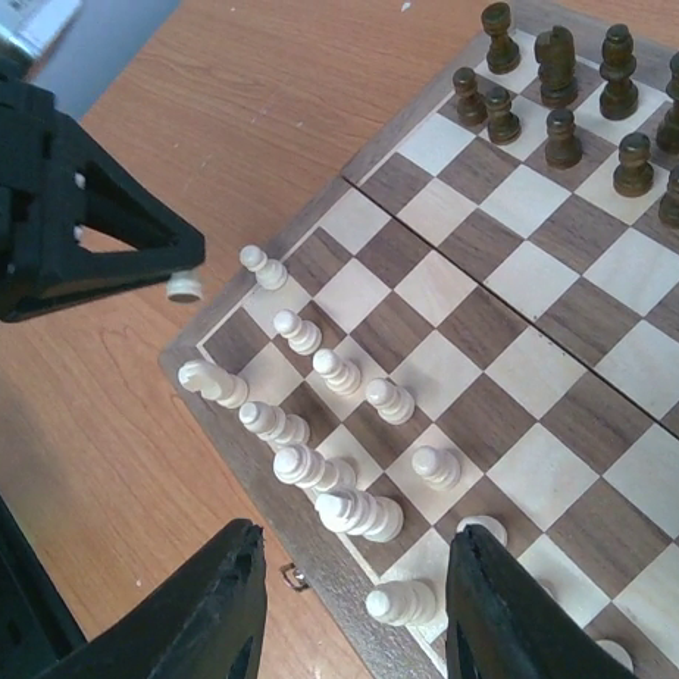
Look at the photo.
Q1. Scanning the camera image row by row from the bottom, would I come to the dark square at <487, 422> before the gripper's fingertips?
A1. No.

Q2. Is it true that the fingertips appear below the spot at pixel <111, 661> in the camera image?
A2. No.

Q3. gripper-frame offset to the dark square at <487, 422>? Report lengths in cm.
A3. right 5.1, then down 6.2, then forward 12.5

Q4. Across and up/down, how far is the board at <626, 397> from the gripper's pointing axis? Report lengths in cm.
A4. right 10.1, then down 4.4

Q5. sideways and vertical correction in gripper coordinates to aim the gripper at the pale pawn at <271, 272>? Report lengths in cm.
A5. left 4.6, then down 2.8

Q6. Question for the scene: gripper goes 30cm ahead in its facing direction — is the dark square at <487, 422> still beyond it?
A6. No.

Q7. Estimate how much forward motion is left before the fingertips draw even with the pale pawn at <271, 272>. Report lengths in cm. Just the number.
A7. 20.8

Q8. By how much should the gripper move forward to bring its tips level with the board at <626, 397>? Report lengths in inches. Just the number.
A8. 4.6

